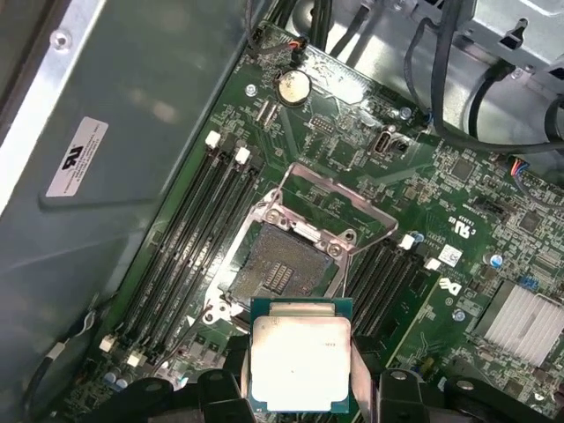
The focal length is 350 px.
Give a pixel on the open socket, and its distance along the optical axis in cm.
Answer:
(286,264), 23.1 cm

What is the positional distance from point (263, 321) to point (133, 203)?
0.329ft

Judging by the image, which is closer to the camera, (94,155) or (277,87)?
(94,155)

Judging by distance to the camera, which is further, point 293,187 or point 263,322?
point 293,187

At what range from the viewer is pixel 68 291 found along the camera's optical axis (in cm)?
17.3

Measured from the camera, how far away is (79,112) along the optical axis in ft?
0.355

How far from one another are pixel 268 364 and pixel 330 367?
0.086 ft

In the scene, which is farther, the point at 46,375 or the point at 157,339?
the point at 157,339

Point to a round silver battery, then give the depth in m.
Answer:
(293,85), 0.220 m

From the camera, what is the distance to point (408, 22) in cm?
23.6

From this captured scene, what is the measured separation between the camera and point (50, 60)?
3.17 inches

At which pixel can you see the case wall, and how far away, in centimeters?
(151, 97), 14.7 centimeters

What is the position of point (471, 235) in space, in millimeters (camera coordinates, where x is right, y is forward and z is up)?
(128, 233, -13)

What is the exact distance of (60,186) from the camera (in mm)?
119

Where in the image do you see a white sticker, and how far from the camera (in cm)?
(77, 158), 12.0 cm

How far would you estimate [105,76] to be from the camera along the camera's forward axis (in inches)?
4.34

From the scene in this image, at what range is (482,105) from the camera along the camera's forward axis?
238 millimetres

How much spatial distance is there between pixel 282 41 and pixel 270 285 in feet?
0.521

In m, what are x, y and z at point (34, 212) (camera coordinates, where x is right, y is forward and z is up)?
(-0.081, 0.113, 0.001)

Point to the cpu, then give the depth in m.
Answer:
(299,358), 0.145 m

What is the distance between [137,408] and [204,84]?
167mm

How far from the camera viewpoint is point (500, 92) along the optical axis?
238 millimetres
